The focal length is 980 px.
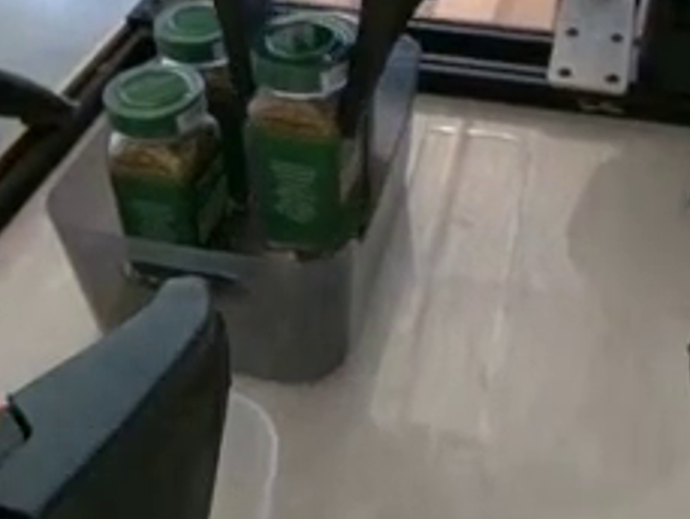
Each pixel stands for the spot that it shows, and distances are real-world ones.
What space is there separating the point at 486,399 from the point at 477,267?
8.8 cm

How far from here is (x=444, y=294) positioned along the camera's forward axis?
1.629 ft

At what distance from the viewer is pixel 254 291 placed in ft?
1.350

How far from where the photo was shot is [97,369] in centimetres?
8.3

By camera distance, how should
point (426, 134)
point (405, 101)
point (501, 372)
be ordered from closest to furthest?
point (501, 372) < point (405, 101) < point (426, 134)

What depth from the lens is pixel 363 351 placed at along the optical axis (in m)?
0.468

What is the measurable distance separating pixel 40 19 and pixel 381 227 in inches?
82.29

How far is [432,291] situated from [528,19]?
0.968ft

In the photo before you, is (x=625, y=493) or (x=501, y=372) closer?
(x=625, y=493)

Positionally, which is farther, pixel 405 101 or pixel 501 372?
pixel 405 101

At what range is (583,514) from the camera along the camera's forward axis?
399mm

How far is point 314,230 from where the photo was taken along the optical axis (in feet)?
1.462

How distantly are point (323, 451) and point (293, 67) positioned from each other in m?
0.163

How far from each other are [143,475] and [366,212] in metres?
0.395

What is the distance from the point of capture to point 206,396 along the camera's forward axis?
9.6cm

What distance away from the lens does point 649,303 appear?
0.488m

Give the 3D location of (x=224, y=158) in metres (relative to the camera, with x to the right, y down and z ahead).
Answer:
(-0.062, -0.053, 0.506)

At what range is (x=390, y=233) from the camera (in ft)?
1.708

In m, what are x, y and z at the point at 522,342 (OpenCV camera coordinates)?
(0.085, 0.039, 0.471)

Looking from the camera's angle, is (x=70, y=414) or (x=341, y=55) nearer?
(x=70, y=414)

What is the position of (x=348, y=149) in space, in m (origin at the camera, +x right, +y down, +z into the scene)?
(0.002, -0.049, 0.427)

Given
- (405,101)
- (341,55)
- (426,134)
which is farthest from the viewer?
(426,134)

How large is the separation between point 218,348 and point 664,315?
418 mm
